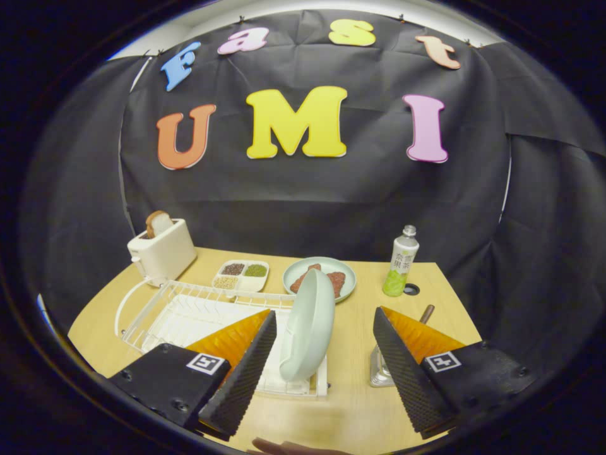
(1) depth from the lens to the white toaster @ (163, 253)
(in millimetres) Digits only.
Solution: 485
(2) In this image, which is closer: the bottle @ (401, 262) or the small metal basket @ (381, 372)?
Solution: small metal basket
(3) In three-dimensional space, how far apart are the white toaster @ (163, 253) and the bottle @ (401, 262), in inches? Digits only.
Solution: 25.4
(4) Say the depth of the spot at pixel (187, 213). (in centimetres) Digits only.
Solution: 77.9
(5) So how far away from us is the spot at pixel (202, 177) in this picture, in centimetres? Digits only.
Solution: 71.0
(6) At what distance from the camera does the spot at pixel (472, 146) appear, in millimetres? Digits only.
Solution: 507
